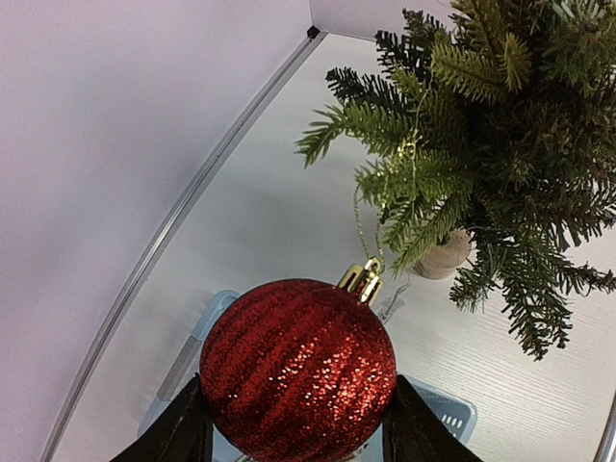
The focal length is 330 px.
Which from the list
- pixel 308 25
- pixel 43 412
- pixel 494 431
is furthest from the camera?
pixel 308 25

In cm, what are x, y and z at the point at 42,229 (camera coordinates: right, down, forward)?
(-30.4, 0.5, 30.8)

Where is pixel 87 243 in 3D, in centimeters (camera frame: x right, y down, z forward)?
(-28.4, 2.4, 37.8)

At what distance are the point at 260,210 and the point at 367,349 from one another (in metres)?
0.409

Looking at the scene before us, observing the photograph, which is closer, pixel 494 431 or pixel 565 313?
pixel 565 313

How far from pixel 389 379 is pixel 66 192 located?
0.400 meters

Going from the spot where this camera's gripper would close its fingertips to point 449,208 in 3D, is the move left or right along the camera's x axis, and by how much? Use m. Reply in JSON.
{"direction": "right", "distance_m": 0.080}

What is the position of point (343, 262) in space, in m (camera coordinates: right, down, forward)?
(0.057, 0.048, 0.420)

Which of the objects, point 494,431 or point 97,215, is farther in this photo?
point 97,215

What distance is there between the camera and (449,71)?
0.349ft

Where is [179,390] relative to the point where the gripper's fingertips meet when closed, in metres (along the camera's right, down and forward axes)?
(-0.128, 0.125, 0.214)

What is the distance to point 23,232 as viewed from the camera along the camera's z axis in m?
0.284

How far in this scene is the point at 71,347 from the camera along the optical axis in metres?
0.390

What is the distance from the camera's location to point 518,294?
0.618 ft

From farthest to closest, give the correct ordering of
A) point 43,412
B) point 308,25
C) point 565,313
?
point 308,25 > point 43,412 > point 565,313

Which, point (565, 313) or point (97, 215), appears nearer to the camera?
point (565, 313)

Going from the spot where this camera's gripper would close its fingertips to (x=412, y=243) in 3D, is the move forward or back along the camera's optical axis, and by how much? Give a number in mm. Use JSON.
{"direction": "forward", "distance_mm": 66}

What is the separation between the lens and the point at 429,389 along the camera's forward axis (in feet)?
0.909

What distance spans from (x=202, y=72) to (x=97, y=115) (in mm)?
191

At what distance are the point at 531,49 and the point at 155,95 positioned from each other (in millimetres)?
432

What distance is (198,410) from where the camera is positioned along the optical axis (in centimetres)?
7.3

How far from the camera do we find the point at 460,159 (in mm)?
149

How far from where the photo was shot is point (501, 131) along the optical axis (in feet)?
0.412

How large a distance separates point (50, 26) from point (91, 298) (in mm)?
366

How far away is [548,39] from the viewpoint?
8.8 cm

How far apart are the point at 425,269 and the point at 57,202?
1.483 ft

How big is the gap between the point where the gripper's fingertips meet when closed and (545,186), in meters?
0.145
